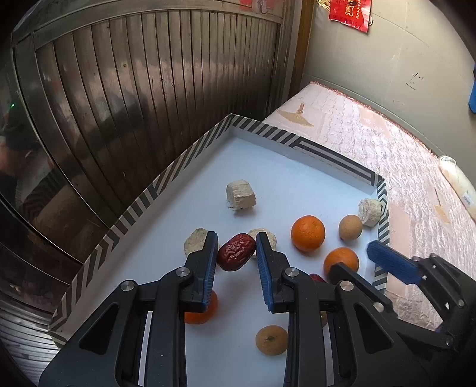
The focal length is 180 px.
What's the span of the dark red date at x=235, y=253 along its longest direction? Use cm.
2.8 centimeters
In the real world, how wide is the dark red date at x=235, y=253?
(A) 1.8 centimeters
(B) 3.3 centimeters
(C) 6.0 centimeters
(A) 1.8 centimeters
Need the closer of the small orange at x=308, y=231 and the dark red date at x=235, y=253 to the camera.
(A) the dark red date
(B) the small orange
(A) the dark red date
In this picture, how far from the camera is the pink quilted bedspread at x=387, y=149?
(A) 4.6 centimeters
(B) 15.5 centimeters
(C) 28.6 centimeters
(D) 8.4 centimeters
(C) 28.6 centimeters
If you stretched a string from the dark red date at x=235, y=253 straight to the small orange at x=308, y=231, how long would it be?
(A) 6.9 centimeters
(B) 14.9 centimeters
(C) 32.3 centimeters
(A) 6.9 centimeters
